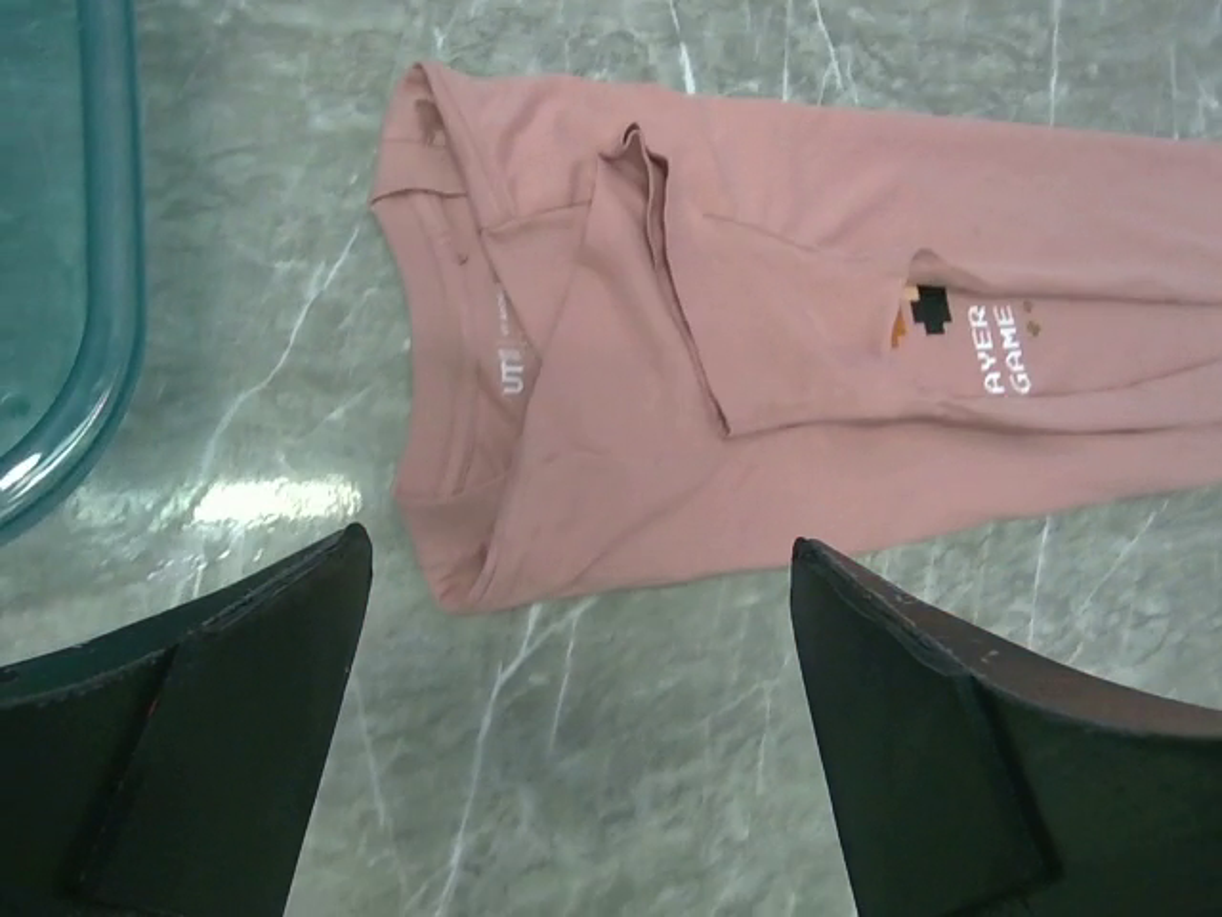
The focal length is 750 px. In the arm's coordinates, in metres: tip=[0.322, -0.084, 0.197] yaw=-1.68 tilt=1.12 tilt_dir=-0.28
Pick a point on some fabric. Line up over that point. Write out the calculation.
Fabric: at (718, 329)
Spot straight below the gripper: (453, 587)
Gap right in the picture ≈ 0.121 m
Gap up in the picture ≈ 0.129 m
Picture right, in the arm's axes = (cos(yaw), sin(yaw)) = (cos(-1.68), sin(-1.68)) = (-0.109, -0.994)
Picture up, in the arm's axes = (-sin(yaw), cos(yaw)) = (0.994, -0.109)
Move = gap right × picture right + gap up × picture up = 0.121 × (-0.109, -0.994) + 0.129 × (0.994, -0.109) = (0.115, -0.134) m
New position = tip + move = (0.322, -0.084) + (0.115, -0.134) = (0.437, -0.218) m
Length of the move = √(0.115² + (-0.134)²) = 0.177 m
Lined up already (within 0.02 m)? 0.177 ≥ 0.02, so no
